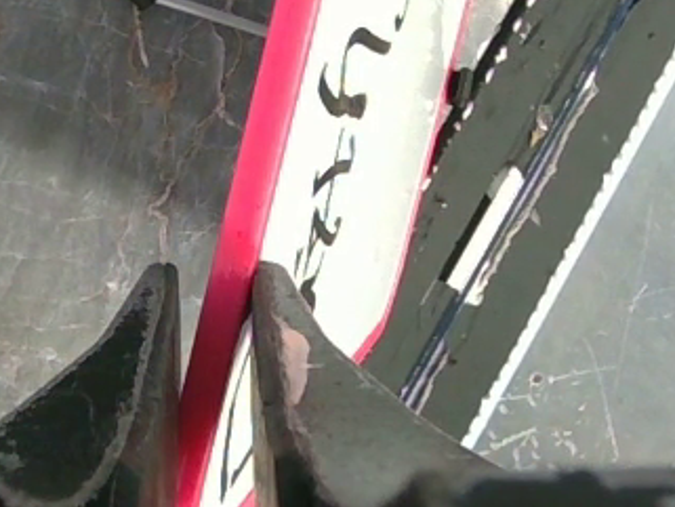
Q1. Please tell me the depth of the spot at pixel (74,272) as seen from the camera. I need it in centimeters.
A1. 34.4 cm.

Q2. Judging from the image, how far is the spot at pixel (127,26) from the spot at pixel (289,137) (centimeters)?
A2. 21.4 cm.

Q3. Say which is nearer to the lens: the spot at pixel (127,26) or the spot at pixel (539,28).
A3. The spot at pixel (127,26).

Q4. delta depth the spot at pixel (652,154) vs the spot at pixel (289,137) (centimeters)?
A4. 40.8 cm.

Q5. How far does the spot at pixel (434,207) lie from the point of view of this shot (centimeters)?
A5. 45.4 cm.

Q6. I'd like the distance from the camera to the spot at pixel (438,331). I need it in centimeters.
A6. 47.6 cm.

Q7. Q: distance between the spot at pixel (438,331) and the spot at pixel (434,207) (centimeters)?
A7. 6.5 cm.

